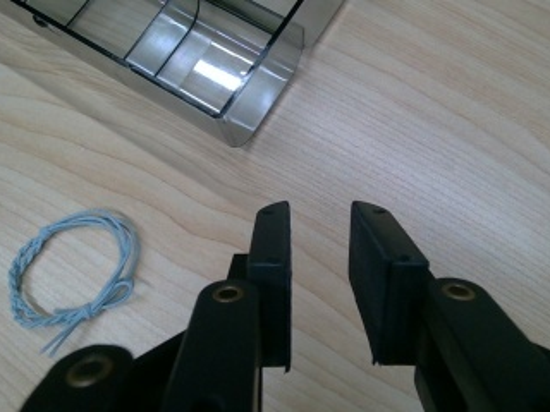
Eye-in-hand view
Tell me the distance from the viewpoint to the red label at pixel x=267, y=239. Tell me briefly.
This photo doesn't show any red label.
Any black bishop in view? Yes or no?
No.
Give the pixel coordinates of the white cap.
I can't answer that: there isn't a white cap in the photo.
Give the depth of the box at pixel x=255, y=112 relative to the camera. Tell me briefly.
Close to 16.7 cm.
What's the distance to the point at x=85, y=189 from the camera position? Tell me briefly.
I'd estimate 18.4 cm.
